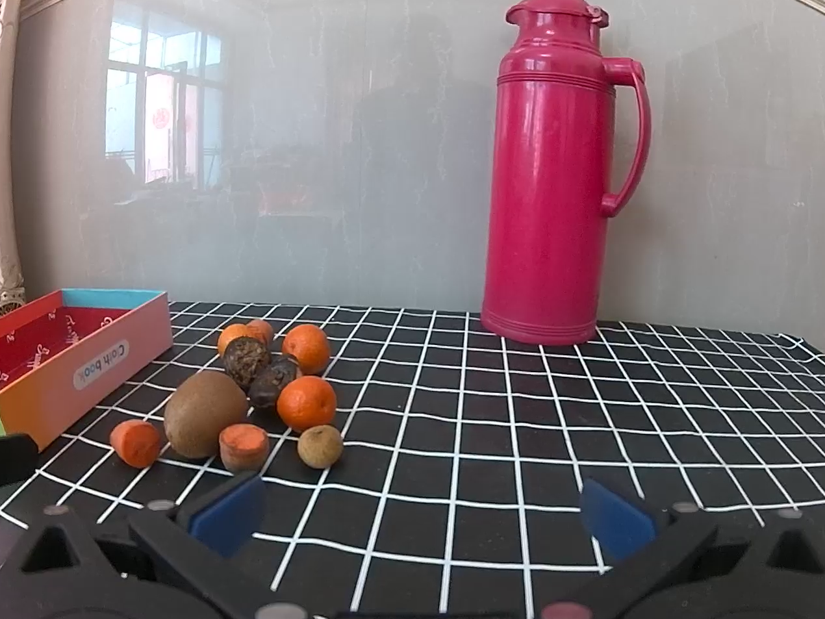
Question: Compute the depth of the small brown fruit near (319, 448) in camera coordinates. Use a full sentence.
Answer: The camera sees the small brown fruit near (319, 448) at a depth of 0.280 m.

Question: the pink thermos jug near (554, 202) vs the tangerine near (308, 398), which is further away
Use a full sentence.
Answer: Between the tangerine near (308, 398) and the pink thermos jug near (554, 202), the one that lies farther from the camera is the pink thermos jug.

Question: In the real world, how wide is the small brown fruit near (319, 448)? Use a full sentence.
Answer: The small brown fruit near (319, 448) measures 0.028 m across.

